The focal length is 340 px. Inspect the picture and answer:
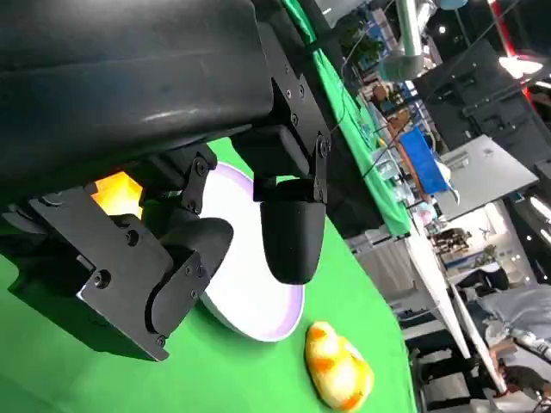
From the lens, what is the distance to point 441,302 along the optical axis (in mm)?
1276

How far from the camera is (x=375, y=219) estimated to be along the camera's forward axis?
44.71 inches

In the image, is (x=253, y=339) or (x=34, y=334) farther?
(x=253, y=339)

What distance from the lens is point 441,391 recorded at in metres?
2.599

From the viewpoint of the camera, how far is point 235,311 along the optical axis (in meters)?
0.317

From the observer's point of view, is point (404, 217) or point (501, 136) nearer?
point (404, 217)

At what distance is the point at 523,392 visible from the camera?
2300mm

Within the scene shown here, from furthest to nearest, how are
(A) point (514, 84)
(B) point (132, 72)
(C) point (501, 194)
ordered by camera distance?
(A) point (514, 84) > (C) point (501, 194) > (B) point (132, 72)

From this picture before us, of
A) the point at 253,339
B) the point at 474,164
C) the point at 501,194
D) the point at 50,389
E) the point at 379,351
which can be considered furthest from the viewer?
the point at 474,164

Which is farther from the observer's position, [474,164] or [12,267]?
[474,164]

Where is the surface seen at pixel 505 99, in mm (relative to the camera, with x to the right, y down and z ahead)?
(1503, -726, 2234)

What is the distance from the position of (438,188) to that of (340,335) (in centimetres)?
82.5

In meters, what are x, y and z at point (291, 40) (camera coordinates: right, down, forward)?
(0.031, -0.470, 0.940)

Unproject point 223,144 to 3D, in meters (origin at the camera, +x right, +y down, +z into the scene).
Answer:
(-0.078, -0.088, 0.466)

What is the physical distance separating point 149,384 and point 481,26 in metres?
5.231

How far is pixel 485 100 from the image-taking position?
7.496 ft

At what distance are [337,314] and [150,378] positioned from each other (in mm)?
351

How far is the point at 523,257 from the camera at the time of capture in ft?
12.013

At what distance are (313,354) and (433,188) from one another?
92.9cm

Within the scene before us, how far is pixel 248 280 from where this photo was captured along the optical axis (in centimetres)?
36.0

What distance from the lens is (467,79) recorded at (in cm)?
233.1

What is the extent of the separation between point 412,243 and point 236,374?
109.6cm

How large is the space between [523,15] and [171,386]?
5200 mm
